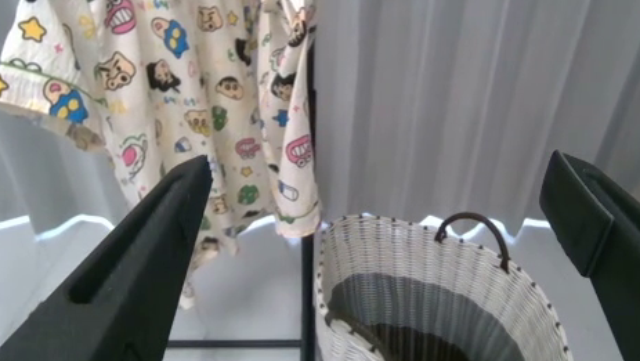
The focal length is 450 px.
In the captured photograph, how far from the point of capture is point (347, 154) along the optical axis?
145.0cm

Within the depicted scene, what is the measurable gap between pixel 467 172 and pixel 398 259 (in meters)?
0.726

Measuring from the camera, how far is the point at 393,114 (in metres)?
1.397

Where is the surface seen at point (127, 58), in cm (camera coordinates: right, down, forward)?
(-23.5, -14.9, 56.2)

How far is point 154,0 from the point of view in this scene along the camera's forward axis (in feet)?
1.894

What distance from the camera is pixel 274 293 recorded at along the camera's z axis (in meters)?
1.358

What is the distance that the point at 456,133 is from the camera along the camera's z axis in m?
1.468

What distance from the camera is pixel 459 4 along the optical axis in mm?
1219

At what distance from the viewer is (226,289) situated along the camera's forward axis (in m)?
1.369

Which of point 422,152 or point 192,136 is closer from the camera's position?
point 192,136

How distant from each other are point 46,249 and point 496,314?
1378 mm

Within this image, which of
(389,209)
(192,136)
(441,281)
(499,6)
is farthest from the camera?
(389,209)

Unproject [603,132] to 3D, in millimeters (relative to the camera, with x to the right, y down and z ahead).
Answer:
(987, -169, 1511)

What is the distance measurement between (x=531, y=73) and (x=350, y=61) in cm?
57.3

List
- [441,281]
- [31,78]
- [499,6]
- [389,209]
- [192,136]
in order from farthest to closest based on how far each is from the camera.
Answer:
[389,209]
[499,6]
[441,281]
[192,136]
[31,78]

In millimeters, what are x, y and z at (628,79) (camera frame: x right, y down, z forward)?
(992, -326, 1387)

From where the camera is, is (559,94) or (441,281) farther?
(559,94)

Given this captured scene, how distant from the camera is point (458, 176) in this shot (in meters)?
1.577

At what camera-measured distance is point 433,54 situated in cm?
129.1

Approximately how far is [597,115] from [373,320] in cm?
106.3

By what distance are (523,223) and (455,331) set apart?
0.919 m

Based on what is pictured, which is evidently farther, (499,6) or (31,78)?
(499,6)

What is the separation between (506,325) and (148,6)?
32.68 inches
